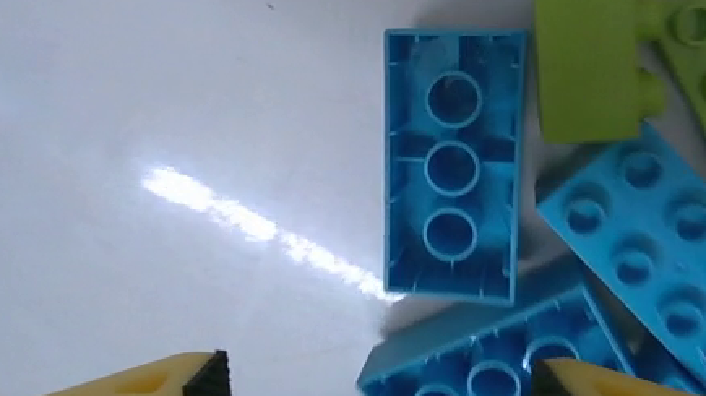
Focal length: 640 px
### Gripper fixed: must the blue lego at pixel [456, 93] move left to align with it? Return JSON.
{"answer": true}

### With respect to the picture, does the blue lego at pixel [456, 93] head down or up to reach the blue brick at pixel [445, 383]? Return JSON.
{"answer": "down"}

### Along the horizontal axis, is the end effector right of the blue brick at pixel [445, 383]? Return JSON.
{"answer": false}

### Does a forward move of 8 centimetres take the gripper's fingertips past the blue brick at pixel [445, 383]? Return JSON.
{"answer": true}

